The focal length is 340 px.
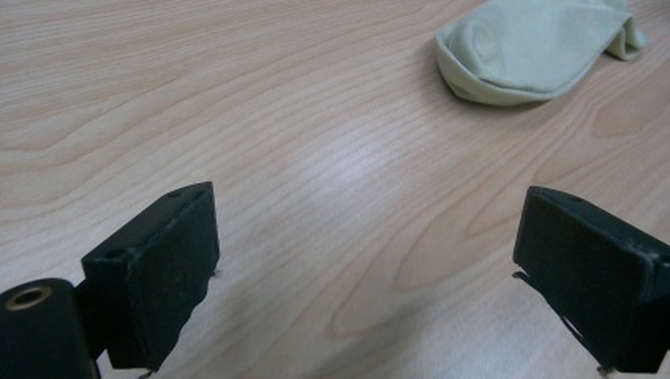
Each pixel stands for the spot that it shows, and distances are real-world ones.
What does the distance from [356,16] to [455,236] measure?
14.7 centimetres

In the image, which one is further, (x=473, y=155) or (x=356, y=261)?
(x=473, y=155)

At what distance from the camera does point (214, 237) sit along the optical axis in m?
0.09

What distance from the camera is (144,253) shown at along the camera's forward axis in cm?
6.3

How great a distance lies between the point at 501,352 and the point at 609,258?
0.07 meters

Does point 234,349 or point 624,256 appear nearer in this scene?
point 624,256

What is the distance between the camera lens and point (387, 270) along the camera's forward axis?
0.412 feet

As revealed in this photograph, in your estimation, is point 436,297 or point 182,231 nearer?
point 182,231

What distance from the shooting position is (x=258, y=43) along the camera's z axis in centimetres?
18.1

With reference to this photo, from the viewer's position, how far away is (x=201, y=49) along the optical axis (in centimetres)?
17.3

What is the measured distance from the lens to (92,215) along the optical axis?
0.12 m

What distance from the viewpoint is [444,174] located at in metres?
0.15

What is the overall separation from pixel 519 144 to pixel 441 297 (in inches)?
3.73

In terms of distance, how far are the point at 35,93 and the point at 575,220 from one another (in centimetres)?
19.8

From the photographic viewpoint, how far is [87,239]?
116mm

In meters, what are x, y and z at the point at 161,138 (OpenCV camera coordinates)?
(-0.072, -0.021, 0.141)

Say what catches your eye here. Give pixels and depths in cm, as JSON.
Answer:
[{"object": "sock", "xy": [539, 48], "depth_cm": 21.1}]

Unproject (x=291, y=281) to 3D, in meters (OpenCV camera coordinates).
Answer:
(-0.015, 0.032, 0.118)
